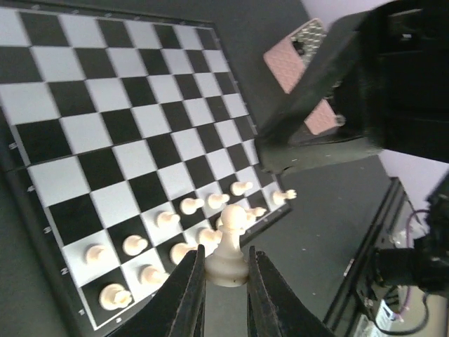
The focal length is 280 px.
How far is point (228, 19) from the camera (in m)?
0.43
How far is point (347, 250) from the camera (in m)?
0.47
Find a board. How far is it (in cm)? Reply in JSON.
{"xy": [127, 122], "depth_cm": 25.5}
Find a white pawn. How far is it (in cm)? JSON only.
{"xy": [279, 196], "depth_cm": 35.3}
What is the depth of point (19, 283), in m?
0.19
